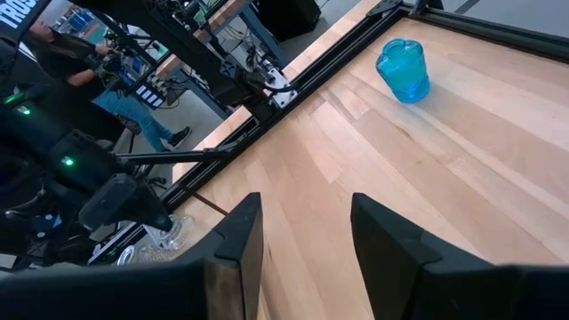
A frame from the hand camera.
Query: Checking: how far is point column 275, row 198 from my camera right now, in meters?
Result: 0.546 metres.
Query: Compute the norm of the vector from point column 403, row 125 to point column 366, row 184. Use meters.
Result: 0.115 metres.
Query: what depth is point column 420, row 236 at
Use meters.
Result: 0.069 metres.
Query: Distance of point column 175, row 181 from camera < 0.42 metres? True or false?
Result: False.
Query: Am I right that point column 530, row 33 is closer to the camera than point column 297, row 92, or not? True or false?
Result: True.
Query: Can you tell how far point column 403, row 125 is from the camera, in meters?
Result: 0.463 metres.
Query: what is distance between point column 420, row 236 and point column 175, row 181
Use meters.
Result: 0.823 metres.
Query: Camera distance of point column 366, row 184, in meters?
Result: 0.442 metres.
